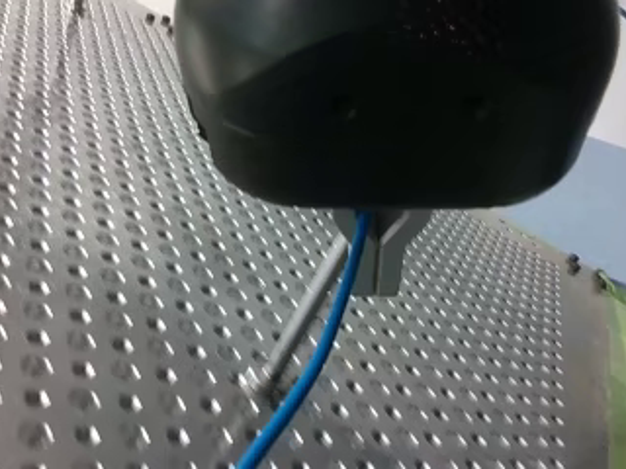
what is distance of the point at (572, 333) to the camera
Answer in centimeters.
Approximately 43.0 centimetres.

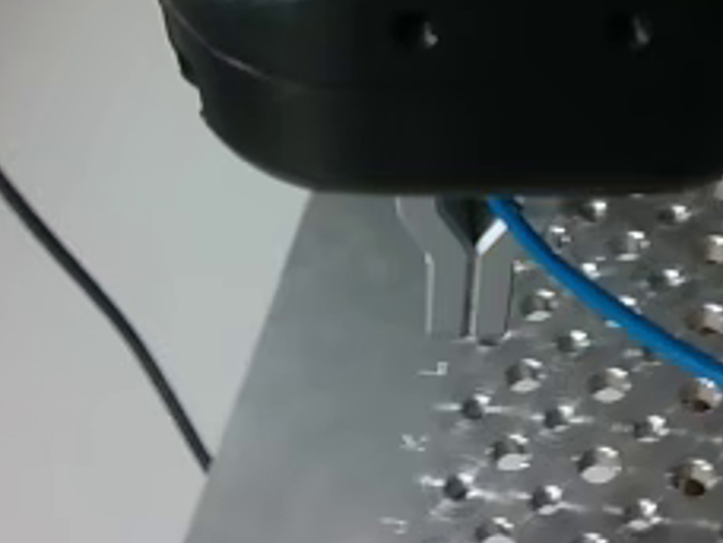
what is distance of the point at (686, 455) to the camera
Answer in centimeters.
Approximately 21.2 centimetres.

